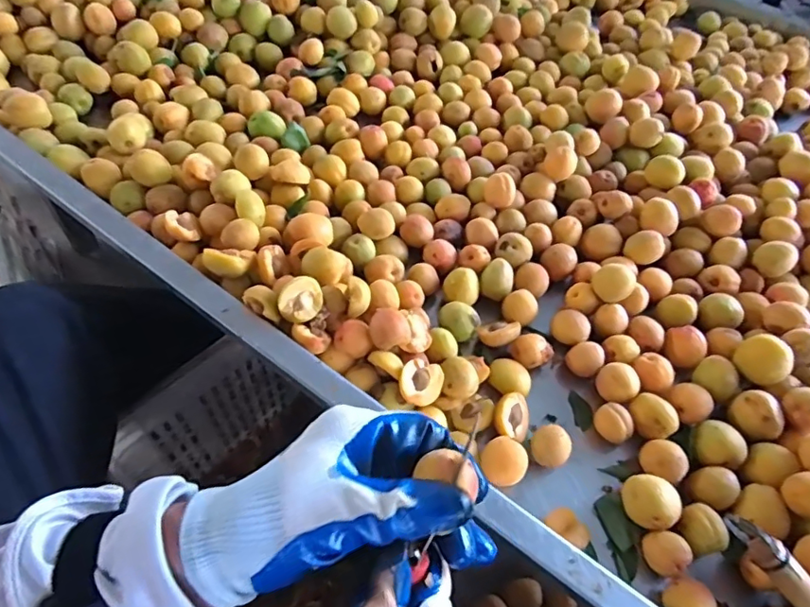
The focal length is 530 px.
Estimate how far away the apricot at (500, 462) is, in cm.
46.1
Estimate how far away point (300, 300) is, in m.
0.478
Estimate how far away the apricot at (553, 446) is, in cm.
47.5
